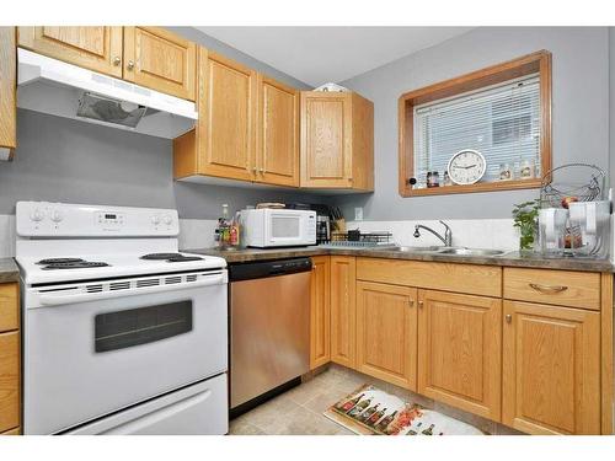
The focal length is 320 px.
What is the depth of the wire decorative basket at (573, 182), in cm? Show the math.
Edge pixels: (540, 188), (606, 179)
Real size ≈ 38.3 cm
Apparent size = √((606 - 540)² + (188 - 179)²) = 67 px
Depth = focal length × real size / apparent size = 320 × 38.3 / 67 = 182.9 cm
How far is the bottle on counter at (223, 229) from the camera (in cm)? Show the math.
Edge pixels: (224, 203), (221, 249)
Real size ≈ 32.0 cm
Apparent size = √((224 - 221)² + (249 - 203)²) = 46 px
Depth = focal length × real size / apparent size = 320 × 32.0 / 46 = 222.6 cm
